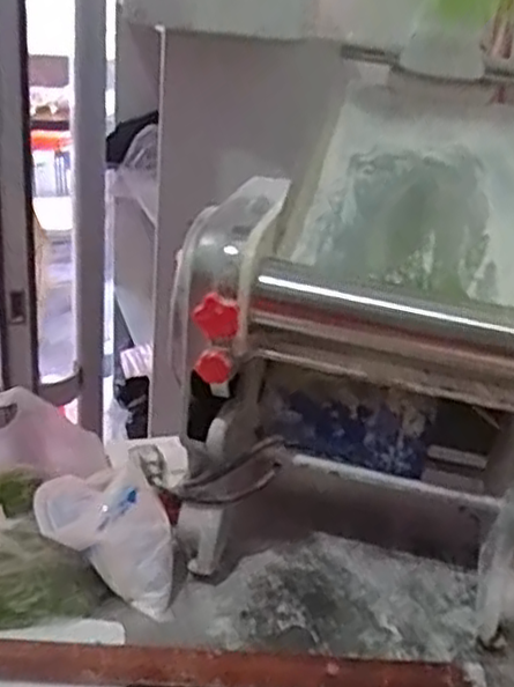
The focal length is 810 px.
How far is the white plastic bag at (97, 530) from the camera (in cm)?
73.8
